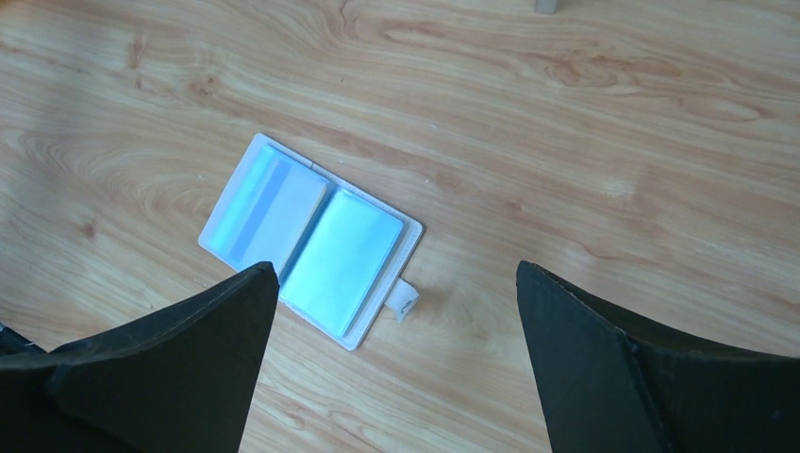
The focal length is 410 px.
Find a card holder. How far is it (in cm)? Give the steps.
Location: (295, 219)
Edges: (286, 304), (353, 185)
Apparent span = sqrt((353 - 286)^2 + (304 - 185)^2) = 137 px
Real span ≈ 10.2 cm
Depth = focal length * real span / apparent span = 410 * 10.2 / 137 = 30.5 cm
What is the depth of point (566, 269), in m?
0.26
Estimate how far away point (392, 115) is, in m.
0.30
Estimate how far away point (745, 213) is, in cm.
24.2
